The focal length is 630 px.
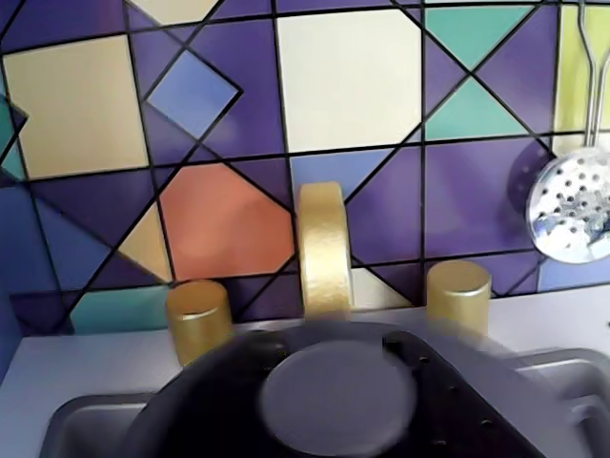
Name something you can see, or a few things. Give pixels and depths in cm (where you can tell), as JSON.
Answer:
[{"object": "gold faucet", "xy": [324, 248]}, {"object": "slotted spoon", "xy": [572, 204], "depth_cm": 27.3}]

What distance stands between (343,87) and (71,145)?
114 millimetres

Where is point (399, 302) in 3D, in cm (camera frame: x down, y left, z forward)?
(3.7, -3.5, 29.8)

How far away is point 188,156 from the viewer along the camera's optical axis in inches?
10.04

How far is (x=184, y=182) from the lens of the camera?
0.26m

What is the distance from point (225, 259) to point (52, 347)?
0.321 ft

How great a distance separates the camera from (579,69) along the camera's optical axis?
0.25 meters

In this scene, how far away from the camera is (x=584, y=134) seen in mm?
265

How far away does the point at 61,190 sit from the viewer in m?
0.26

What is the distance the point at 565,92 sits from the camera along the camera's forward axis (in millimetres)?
254

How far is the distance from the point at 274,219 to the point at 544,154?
121 millimetres

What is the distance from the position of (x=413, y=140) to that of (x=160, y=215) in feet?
0.37

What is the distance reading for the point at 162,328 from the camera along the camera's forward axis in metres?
0.30

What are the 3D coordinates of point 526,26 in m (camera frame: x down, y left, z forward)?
(-0.079, -0.079, 0.241)

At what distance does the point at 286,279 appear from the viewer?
11.26 inches
